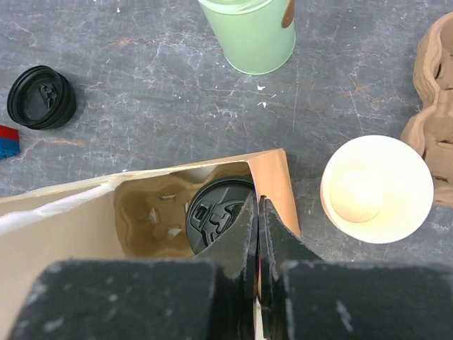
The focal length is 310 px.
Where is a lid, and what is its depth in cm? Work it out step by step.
Location: (42, 99)
Edge pixels: (13, 85), (73, 115)
Size in the image = sqrt((73 - 13)^2 + (115 - 85)^2) = 67 px
True size: about 9.8 cm
Depth = focal length * true size / size in the image = 310 * 9.8 / 67 = 45.3 cm
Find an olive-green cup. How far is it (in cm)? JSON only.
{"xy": [250, 23], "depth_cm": 31.7}
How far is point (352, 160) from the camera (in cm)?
31.6
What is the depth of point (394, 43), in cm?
41.5
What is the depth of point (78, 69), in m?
0.475
